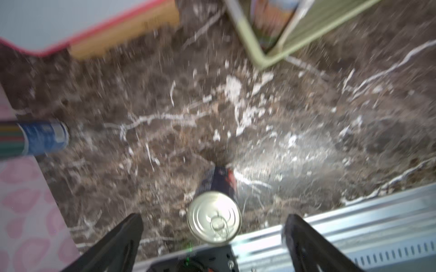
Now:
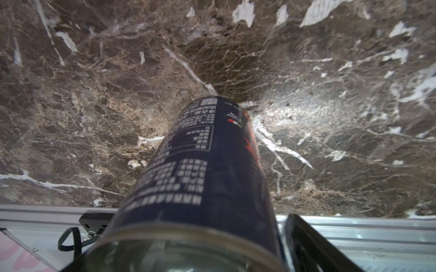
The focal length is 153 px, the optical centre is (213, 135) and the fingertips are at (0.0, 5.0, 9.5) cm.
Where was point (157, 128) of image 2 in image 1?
[192, 187]
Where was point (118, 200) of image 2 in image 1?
[173, 245]
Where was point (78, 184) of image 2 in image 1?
[150, 237]
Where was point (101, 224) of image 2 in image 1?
[163, 269]
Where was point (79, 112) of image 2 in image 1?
[157, 189]
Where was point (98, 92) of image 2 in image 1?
[166, 178]
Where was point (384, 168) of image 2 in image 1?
[305, 177]
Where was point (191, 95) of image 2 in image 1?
[205, 168]
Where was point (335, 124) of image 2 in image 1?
[268, 163]
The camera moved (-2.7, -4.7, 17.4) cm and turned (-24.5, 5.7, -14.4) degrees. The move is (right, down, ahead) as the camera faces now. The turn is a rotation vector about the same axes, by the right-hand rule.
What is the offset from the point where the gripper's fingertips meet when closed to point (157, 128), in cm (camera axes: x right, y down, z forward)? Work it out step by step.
In image 1: (192, 187)
Lens distortion: small, but non-square pixels can throw off triangulation
Depth ≈ 15.1 cm
Right of the camera = (x − centre x) × depth ÷ focal length = (157 − 213) × 15.1 ÷ 153 = -5.5 cm
Down from the camera = (y − centre y) × depth ÷ focal length = (128 − 135) × 15.1 ÷ 153 = -0.7 cm
From the fingertips = (right, down, depth) − fingertips = (-5.5, -0.7, 15.1) − (0.0, 5.0, 9.5) = (-5.5, -5.7, 5.6) cm
Is that point where the fingertips would close? no
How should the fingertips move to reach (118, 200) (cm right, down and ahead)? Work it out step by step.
In image 1: (173, 245)
Lens distortion: small, but non-square pixels can throw off triangulation
Depth ≈ 21.7 cm
Right of the camera ≈ -13.4 cm
Down from the camera ≈ 8.7 cm
From the fingertips = (right, down, depth) − fingertips = (-13.4, 8.7, 21.7) − (0.0, 5.0, 9.5) = (-13.4, 3.7, 12.2) cm
Is that point where the fingertips would close? no
